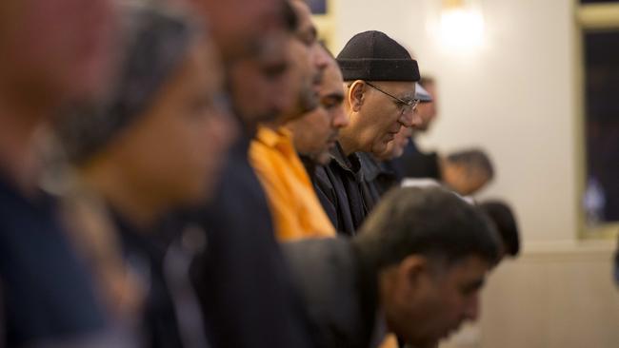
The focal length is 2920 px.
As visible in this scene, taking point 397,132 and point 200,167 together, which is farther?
point 397,132

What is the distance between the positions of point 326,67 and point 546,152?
13760 millimetres

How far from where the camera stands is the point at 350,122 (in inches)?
384

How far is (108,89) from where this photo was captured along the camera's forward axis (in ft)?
12.9

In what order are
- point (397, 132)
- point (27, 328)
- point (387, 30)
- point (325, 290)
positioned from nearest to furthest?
point (27, 328), point (325, 290), point (397, 132), point (387, 30)

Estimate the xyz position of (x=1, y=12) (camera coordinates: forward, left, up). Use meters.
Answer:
(3.34, 0.35, 0.18)

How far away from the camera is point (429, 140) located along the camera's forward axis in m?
21.2

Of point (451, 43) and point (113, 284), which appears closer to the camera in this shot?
point (113, 284)

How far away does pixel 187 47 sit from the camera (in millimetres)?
4197

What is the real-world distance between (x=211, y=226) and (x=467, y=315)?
5.80ft

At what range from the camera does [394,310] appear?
6560 millimetres

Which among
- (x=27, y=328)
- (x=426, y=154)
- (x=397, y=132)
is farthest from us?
(x=426, y=154)

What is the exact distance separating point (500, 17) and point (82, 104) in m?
17.4

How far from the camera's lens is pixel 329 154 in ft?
30.1

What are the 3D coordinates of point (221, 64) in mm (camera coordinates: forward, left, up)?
(5170, 156, 195)

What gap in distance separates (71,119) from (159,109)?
14cm

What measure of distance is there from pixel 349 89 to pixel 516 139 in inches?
444

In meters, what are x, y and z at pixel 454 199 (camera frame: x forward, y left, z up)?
(6.48, -0.32, -0.06)

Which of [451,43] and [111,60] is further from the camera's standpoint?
[451,43]

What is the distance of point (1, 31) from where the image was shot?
3.34m

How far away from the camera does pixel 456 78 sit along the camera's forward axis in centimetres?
2119

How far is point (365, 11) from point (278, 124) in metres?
14.4

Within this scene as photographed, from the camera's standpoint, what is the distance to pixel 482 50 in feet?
69.5
